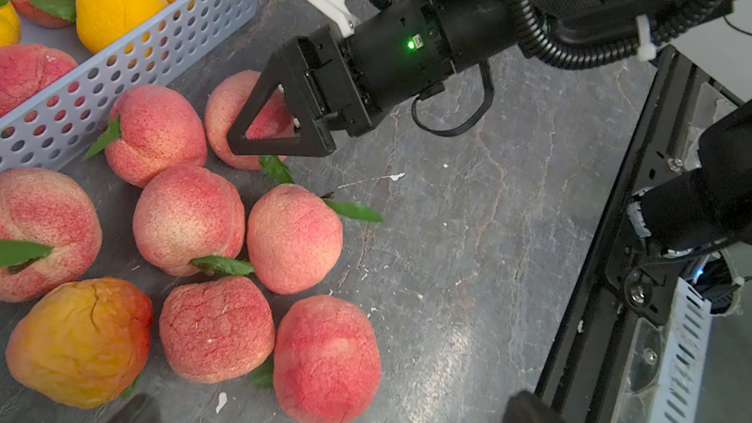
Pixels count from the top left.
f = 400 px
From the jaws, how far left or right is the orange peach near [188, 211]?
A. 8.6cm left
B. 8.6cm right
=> A. 8.6cm left
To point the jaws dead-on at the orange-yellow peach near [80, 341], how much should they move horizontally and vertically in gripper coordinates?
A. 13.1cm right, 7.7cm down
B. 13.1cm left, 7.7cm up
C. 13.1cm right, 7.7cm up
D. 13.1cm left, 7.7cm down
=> D. 13.1cm left, 7.7cm down
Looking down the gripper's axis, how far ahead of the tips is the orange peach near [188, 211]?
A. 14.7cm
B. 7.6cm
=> A. 14.7cm
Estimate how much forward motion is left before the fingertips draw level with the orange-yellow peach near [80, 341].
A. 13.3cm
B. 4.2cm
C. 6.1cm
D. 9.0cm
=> D. 9.0cm
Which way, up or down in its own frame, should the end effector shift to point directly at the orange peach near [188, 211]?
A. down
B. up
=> A. down
